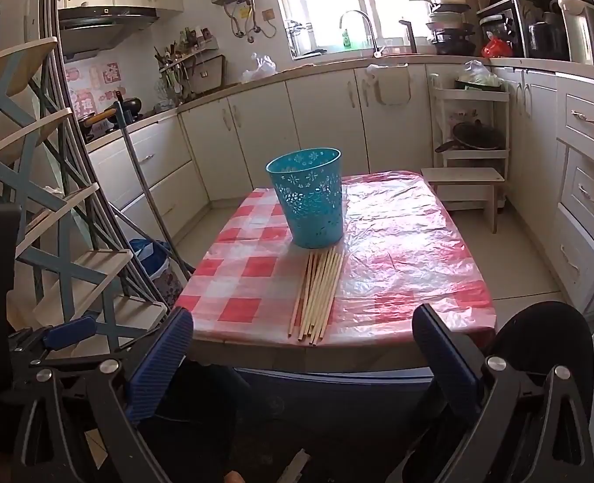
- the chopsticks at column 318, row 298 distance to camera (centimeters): 39
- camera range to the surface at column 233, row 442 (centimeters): 55
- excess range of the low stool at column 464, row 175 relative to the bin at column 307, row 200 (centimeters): 52
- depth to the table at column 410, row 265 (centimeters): 40
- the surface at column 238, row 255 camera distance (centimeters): 54
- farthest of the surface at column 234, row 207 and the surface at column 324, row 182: surface at column 234, row 207
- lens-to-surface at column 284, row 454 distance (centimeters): 51
